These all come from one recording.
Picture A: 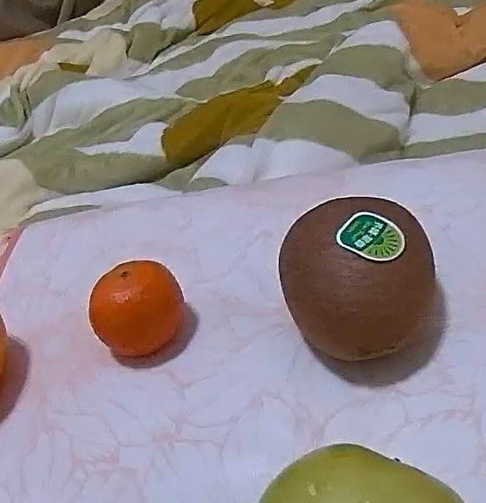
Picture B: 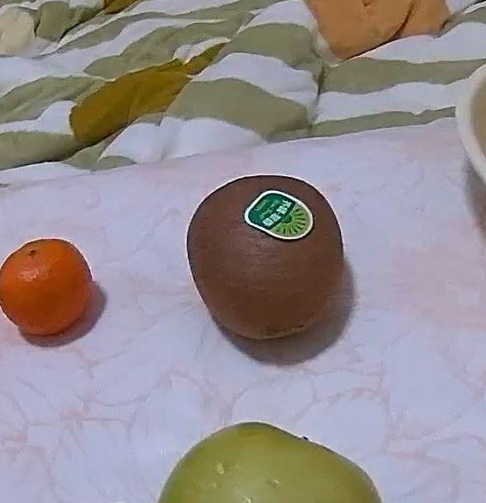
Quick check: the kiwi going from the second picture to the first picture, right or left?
right

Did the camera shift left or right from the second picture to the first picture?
left

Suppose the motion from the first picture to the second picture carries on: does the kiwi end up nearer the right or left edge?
left

